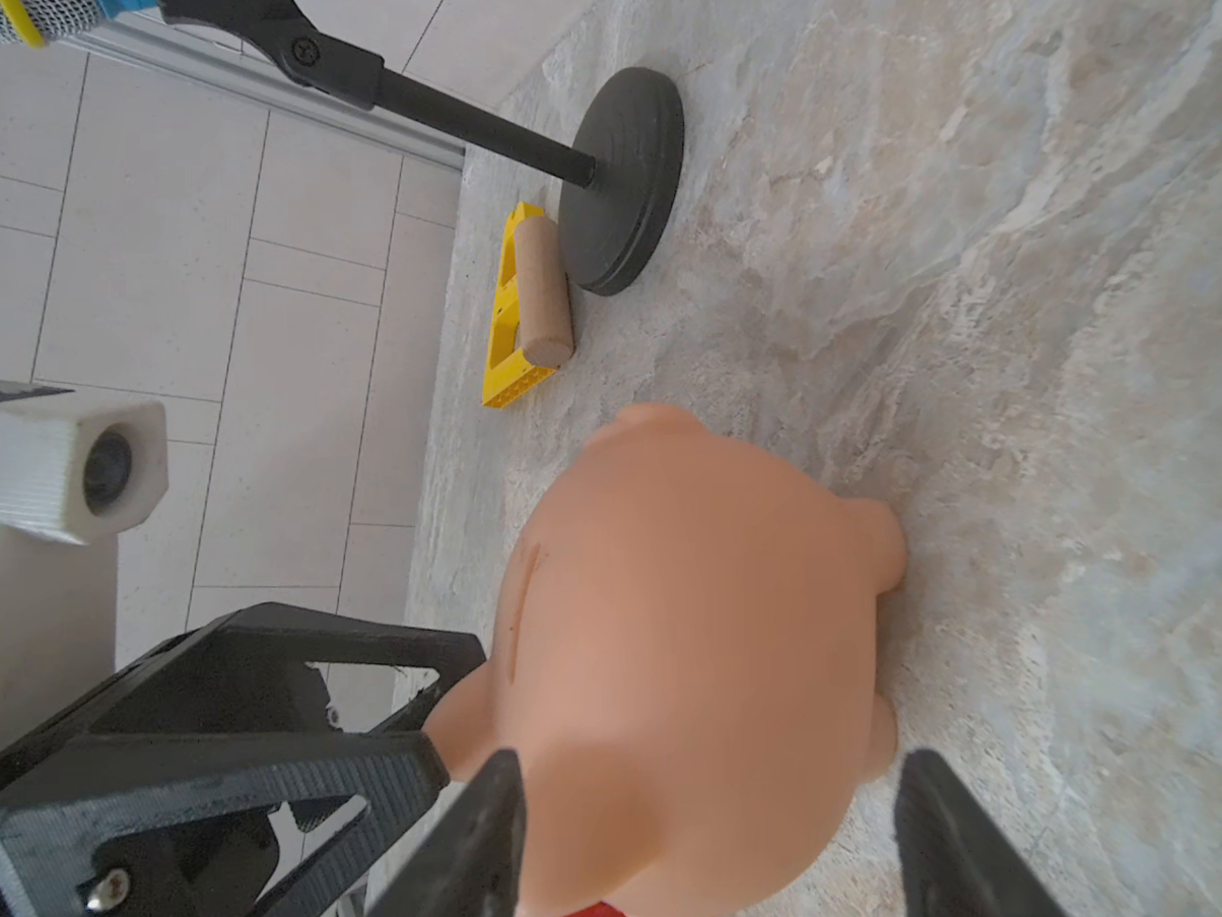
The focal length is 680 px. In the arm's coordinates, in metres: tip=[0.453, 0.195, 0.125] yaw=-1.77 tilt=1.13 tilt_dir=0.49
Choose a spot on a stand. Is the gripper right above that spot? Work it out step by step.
Stand: pixel (624, 182)
Spot straight below the gripper: (1098, 722)
Error right in the picture ≈ -0.191 m
Error up in the picture ≈ 0.223 m
Picture right, in the arm's axes = (cos(yaw), sin(yaw)) = (cos(-1.77), sin(-1.77)) = (-0.198, -0.980)
Picture up, in the arm's axes = (-sin(yaw), cos(yaw)) = (0.980, -0.198)
Move = error right * picture right + error up * picture up = -0.191 * (-0.198, -0.980) + 0.223 * (0.980, -0.198) = (0.256, 0.143) m
New position = tip + move = (0.453, 0.195) + (0.256, 0.143) = (0.709, 0.338) m
Distance to move = sqrt(0.256^2 + 0.143^2) = 0.293 m
Lined up (within 0.02 m)? 0.293 >= 0.02, so no
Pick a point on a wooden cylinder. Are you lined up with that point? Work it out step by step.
Wooden cylinder: pixel (542, 293)
Spot straight below the gripper: (1098, 722)
Error right in the picture ≈ -0.280 m
Error up in the picture ≈ 0.195 m
Picture right, in the arm's axes = (cos(yaw), sin(yaw)) = (cos(-1.77), sin(-1.77)) = (-0.198, -0.980)
Picture up, in the arm's axes = (-sin(yaw), cos(yaw)) = (0.980, -0.198)
Move = error right * picture right + error up * picture up = -0.280 * (-0.198, -0.980) + 0.195 * (0.980, -0.198) = (0.247, 0.236) m
New position = tip + move = (0.453, 0.195) + (0.247, 0.236) = (0.700, 0.431) m
Distance to move = sqrt(0.247^2 + 0.236^2) = 0.342 m
Lined up (within 0.02 m)? 0.342 >= 0.02, so no
